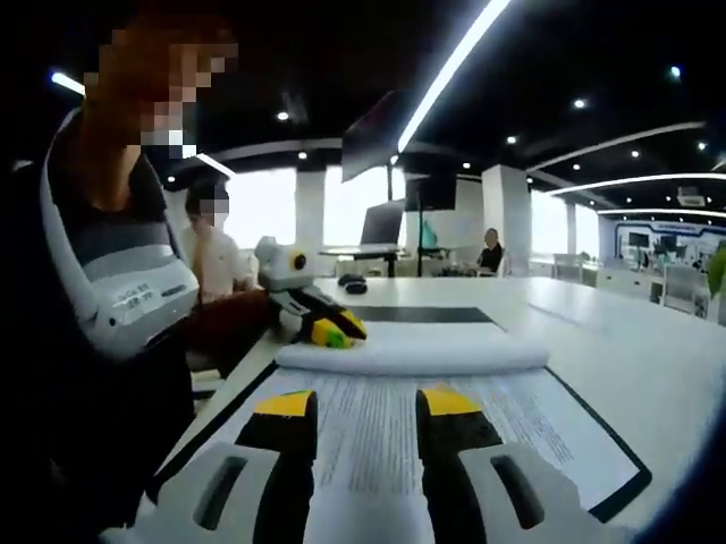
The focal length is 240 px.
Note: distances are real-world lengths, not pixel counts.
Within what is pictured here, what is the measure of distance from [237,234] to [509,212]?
5.681 meters

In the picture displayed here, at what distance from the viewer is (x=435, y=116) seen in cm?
295.0

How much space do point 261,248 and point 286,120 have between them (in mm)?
3880

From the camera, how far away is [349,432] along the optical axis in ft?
0.510

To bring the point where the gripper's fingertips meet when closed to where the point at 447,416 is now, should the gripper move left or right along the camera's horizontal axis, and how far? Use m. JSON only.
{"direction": "right", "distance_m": 0.020}

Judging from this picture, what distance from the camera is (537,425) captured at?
131 millimetres

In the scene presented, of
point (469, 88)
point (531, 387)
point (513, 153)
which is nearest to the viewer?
point (531, 387)

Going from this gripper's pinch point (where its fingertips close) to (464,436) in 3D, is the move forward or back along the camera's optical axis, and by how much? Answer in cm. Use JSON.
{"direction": "back", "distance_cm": 6.4}

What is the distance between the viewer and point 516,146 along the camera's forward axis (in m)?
3.228

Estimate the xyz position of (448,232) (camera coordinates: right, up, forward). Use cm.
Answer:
(174.8, 99.6, 488.0)

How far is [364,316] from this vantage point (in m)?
0.468

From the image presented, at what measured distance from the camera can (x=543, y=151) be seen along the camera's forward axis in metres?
3.050

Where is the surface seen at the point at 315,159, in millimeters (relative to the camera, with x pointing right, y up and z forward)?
(-1081, 2555, 4579)

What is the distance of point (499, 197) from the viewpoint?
3.962 m

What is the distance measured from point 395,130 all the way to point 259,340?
106.9 cm

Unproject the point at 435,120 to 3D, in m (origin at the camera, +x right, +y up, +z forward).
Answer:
(1.072, 2.503, 3.079)

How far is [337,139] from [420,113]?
6.062ft

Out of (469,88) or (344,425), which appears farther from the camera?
(469,88)

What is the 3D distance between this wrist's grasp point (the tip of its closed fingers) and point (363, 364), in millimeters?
119

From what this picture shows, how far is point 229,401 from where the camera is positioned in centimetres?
17.5

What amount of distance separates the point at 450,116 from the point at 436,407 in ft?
13.040

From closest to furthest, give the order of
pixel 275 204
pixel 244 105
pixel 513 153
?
pixel 244 105 → pixel 513 153 → pixel 275 204

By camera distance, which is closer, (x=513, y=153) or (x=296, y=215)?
(x=513, y=153)

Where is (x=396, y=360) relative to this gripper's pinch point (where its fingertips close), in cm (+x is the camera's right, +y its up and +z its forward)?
(1.9, -2.9, 11.1)

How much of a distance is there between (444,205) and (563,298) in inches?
67.57

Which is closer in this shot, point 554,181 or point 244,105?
point 244,105

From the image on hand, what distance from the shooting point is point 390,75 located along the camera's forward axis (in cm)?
209.9
